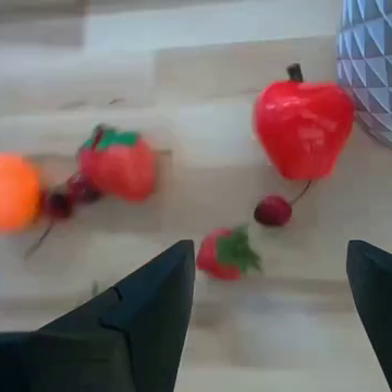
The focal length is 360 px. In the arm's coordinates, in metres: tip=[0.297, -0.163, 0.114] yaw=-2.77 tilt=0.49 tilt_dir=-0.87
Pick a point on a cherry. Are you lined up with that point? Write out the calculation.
Cherry: at (271, 210)
Where the gripper would land: (295, 240)
Error right in the image ≈ -0.014 m
Error up in the image ≈ 0.018 m
Image right, in the arm's axes = (cos(yaw), sin(yaw)) = (cos(-2.77), sin(-2.77)) = (-0.932, -0.363)
Image up, in the arm's axes = (-sin(yaw), cos(yaw)) = (0.363, -0.932)
Move = error right · image right + error up · image up = -0.014 · (-0.932, -0.363) + 0.018 · (0.363, -0.932) = (0.020, -0.012) m
Target = tip + move = (0.297, -0.163) + (0.020, -0.012) = (0.317, -0.175) m
Length of the move = √(0.020² + (-0.012)²) = 0.023 m
Lined up (within 0.02 m)? 0.023 ≥ 0.02, so no
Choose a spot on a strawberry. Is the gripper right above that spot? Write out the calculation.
Strawberry: at (224, 253)
Where the gripper would land: (295, 240)
Error right in the image ≈ -0.040 m
Error up in the image ≈ -0.007 m
Image right, in the arm's axes = (cos(yaw), sin(yaw)) = (cos(-2.77), sin(-2.77)) = (-0.932, -0.363)
Image up, in the arm's axes = (-sin(yaw), cos(yaw)) = (0.363, -0.932)
Move = error right · image right + error up · image up = -0.040 · (-0.932, -0.363) + (-0.007) · (0.363, -0.932) = (0.035, 0.021) m
Target = tip + move = (0.297, -0.163) + (0.035, 0.021) = (0.332, -0.142) m
Length of the move = √(0.035² + 0.021²) = 0.041 m
Lined up (within 0.02 m)? 0.041 ≥ 0.02, so no
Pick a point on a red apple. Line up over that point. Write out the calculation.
Red apple: at (303, 124)
Where the gripper would land: (295, 240)
Error right in the image ≈ 0.007 m
Error up in the image ≈ 0.062 m
Image right, in the arm's axes = (cos(yaw), sin(yaw)) = (cos(-2.77), sin(-2.77)) = (-0.932, -0.363)
Image up, in the arm's axes = (-sin(yaw), cos(yaw)) = (0.363, -0.932)
Move = error right · image right + error up · image up = 0.007 · (-0.932, -0.363) + 0.062 · (0.363, -0.932) = (0.016, -0.060) m
Target = tip + move = (0.297, -0.163) + (0.016, -0.060) = (0.313, -0.223) m
Length of the move = √(0.016² + (-0.060)²) = 0.062 m
Lined up before the move (within 0.02 m)? 0.062 ≥ 0.02, so no
